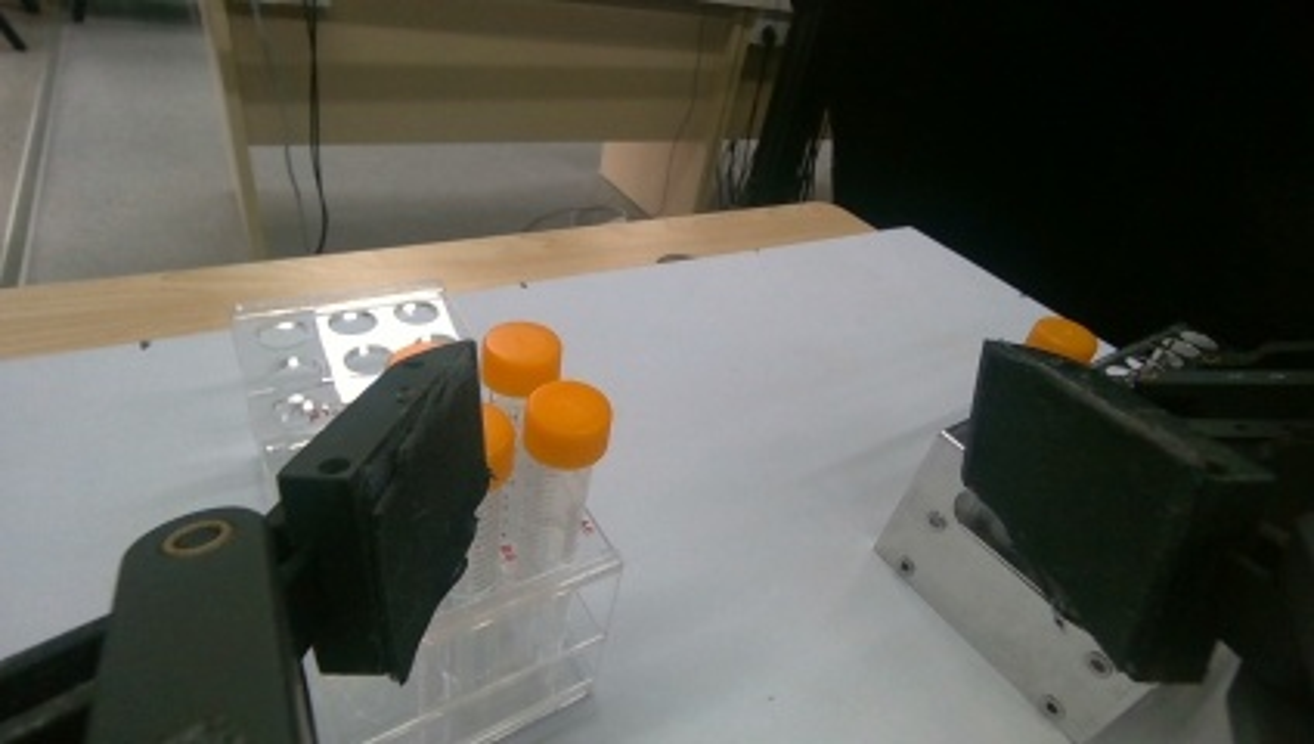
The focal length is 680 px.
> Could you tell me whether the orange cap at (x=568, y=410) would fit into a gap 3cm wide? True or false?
True.
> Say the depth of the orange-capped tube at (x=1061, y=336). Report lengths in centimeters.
22.6cm.
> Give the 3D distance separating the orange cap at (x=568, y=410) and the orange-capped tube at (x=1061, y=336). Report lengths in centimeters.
17.2cm.
